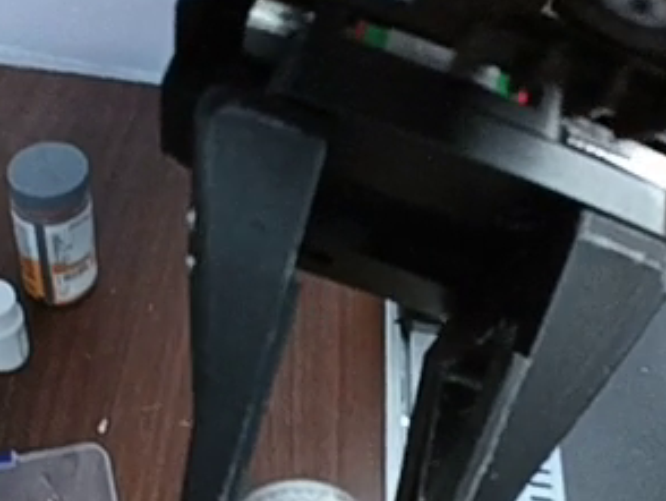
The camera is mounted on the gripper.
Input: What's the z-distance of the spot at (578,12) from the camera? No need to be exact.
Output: 65 millimeters
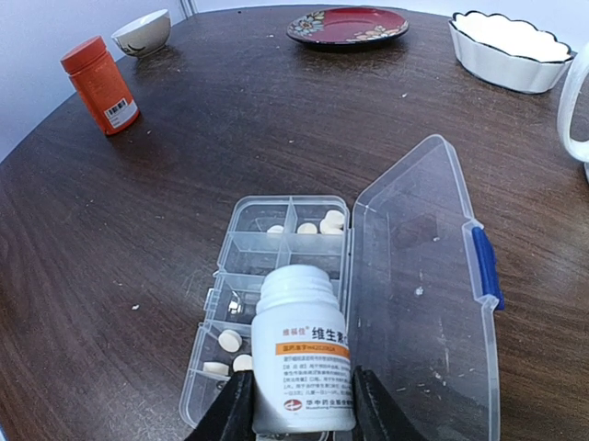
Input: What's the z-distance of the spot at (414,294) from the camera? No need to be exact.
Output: 113 millimeters
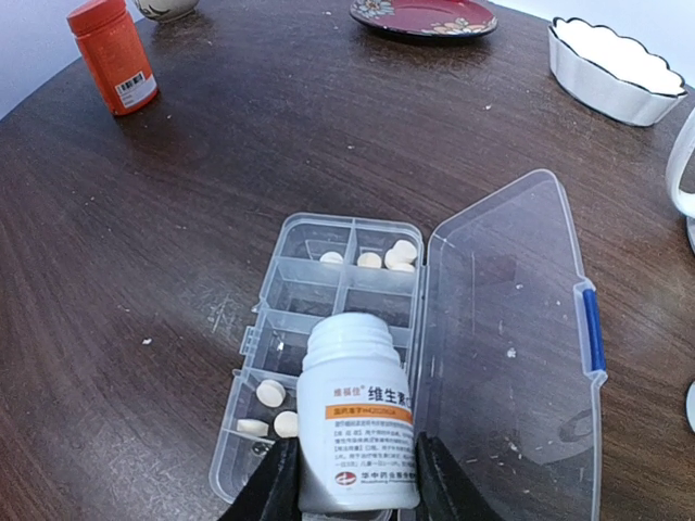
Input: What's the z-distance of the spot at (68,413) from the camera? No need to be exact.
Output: 134 millimeters
